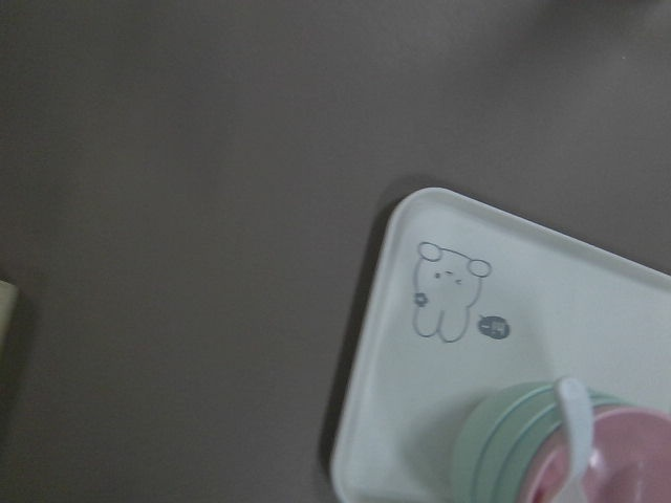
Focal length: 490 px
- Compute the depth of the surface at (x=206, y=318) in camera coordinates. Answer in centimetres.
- It's about 27.8 cm away.
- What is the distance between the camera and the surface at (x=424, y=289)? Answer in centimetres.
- Close to 32.2 cm.
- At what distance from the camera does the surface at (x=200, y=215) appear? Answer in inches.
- 10.8 in or so.
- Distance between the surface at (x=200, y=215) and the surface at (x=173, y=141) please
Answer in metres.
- Roughly 0.043 m in a straight line.
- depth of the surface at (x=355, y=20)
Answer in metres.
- I'd say 0.302 m.
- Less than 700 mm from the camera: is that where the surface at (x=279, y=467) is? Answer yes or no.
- Yes
